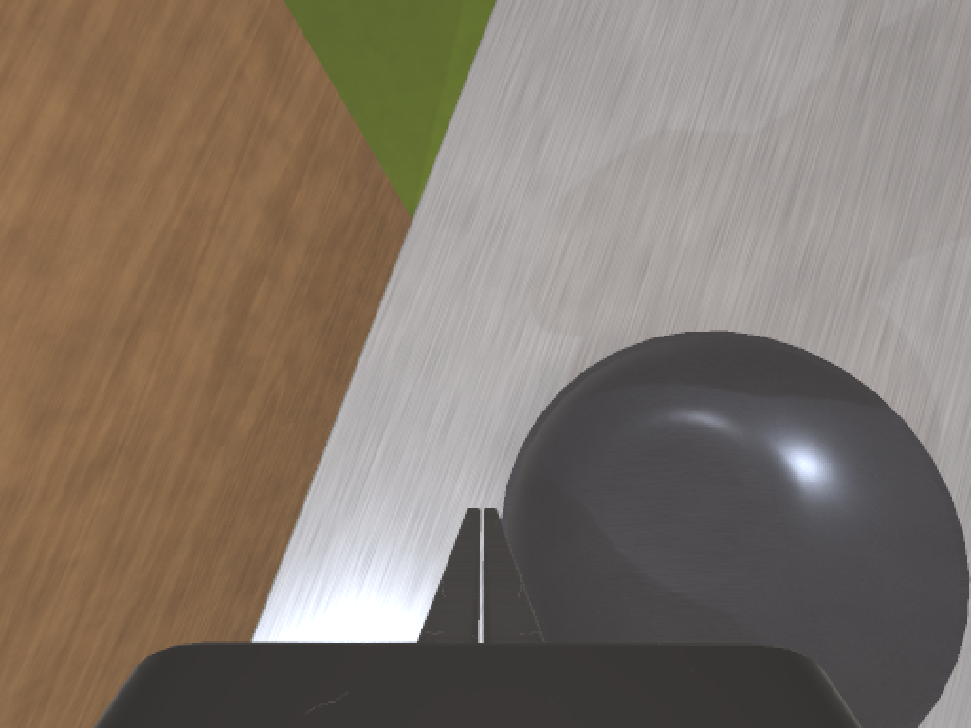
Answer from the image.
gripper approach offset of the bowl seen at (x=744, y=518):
4 cm
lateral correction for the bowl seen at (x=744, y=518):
right
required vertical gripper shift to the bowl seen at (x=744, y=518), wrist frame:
down: 5 cm
